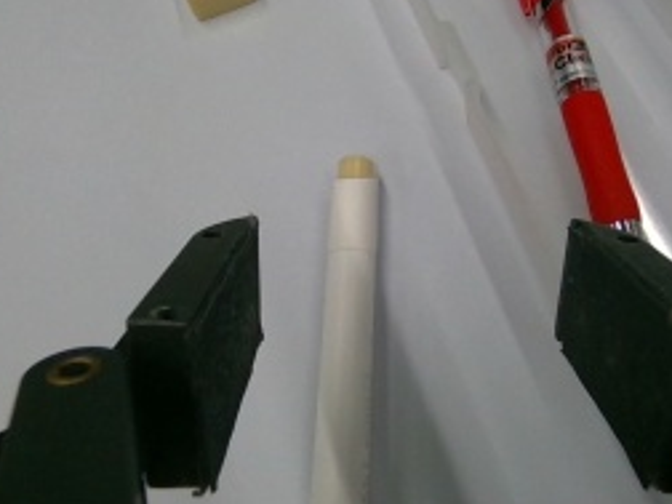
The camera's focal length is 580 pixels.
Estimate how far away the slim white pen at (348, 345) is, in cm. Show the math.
True size ≈ 1.2 cm
Endpoints: (322, 344), (370, 347)
Apparent size = √((370 - 322)² + (347 - 344)²) = 48 px
Distance = focal length × true size / apparent size = 580 × 1.2 / 48 = 14.5 cm
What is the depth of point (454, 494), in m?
0.131
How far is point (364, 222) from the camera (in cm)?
15.2
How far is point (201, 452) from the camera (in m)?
0.071
